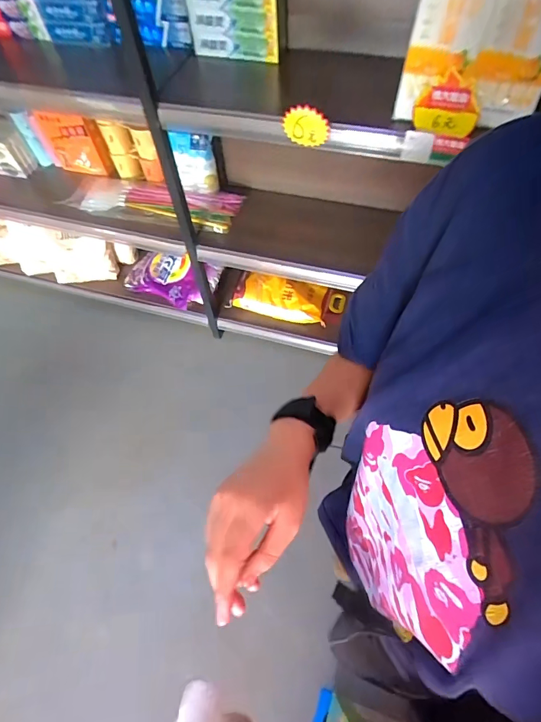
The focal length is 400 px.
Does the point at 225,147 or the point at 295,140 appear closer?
the point at 295,140

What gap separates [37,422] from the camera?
142.1 cm

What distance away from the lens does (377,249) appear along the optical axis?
4.186 feet

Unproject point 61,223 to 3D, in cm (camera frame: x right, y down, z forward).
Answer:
(-70.3, -46.1, 135.9)

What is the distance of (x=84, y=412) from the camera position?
1.441 m

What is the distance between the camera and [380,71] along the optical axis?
3.349 ft

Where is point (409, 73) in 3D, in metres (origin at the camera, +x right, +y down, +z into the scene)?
(0.264, -0.546, 0.769)

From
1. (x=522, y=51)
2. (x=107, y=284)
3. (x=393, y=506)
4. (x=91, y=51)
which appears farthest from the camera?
(x=107, y=284)

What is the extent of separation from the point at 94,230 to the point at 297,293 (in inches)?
28.39

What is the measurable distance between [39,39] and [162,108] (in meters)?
0.548

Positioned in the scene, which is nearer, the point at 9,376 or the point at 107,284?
the point at 9,376

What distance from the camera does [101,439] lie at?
1.439 m

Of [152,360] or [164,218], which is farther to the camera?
[152,360]

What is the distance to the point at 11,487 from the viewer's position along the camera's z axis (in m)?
1.358

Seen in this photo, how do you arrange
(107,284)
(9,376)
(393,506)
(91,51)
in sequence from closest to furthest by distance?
(393,506) → (91,51) → (9,376) → (107,284)

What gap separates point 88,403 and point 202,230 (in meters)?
0.736

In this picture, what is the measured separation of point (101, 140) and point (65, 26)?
293 mm

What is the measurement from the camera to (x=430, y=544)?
25.3cm

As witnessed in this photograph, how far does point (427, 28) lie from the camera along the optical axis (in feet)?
2.402

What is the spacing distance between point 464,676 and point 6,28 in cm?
162.7

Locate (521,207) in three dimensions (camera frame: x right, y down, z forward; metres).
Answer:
(0.139, -0.085, 0.225)

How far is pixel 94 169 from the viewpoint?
144.3cm

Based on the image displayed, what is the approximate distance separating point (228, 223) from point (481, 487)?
1.173 m
